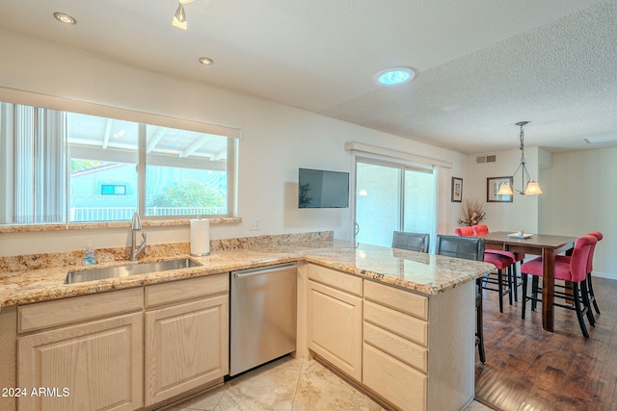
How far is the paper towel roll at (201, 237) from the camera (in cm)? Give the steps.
Edges: (199, 218), (200, 256)
True size: about 30.1 cm
Apparent size = sqrt((200 - 199)^2 + (256 - 218)^2) = 38 px
Focal length: about 280 px
Distance = focal length * true size / apparent size = 280 * 30.1 / 38 = 221.8 cm
